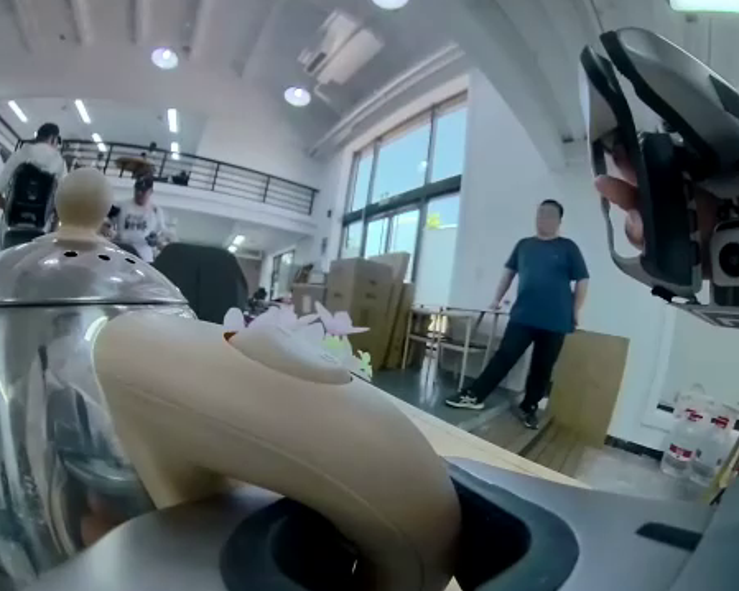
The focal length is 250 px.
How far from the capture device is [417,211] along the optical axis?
434.5cm

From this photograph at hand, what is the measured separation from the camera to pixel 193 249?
911 mm

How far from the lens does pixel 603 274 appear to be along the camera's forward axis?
1.838 m

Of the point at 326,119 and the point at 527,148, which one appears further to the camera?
the point at 326,119

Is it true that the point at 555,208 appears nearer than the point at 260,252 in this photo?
Yes

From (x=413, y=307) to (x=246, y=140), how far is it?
590.6 cm

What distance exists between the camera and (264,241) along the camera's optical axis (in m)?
7.027

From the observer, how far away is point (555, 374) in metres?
1.912

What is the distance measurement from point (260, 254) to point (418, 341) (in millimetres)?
5936

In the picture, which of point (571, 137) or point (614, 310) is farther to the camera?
point (571, 137)

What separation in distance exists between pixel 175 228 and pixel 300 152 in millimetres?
3818

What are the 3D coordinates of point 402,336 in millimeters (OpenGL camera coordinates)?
(373, -463, -2770)

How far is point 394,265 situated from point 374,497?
2.748 metres

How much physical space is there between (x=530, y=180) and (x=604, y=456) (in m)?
2.917

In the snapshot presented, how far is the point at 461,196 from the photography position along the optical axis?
3234 millimetres

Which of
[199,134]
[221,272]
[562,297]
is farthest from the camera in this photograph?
[199,134]

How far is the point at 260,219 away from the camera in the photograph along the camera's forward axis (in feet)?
19.525

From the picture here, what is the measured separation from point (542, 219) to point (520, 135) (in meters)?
1.738

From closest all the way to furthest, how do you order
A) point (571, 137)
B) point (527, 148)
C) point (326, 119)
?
point (571, 137), point (527, 148), point (326, 119)

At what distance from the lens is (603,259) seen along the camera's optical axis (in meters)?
1.852

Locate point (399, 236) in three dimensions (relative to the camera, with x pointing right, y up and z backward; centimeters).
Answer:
(54.4, 111.8, -464.7)

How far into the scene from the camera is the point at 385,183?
511.4cm

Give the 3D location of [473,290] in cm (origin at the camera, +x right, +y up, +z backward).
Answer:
(127.9, 8.4, -294.6)
